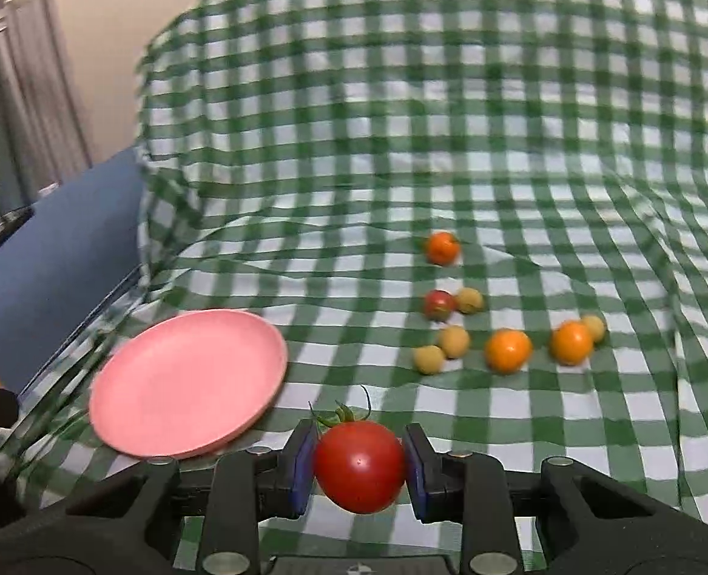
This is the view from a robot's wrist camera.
the plate at x=190, y=381 distance from lens ... 0.410m
the spot at pixel x=329, y=49 depth (from camera) ... 0.642m
range to the red tomato at x=360, y=466 ... 0.111m
estimated depth of the spot at pixel x=279, y=16 ... 0.640m
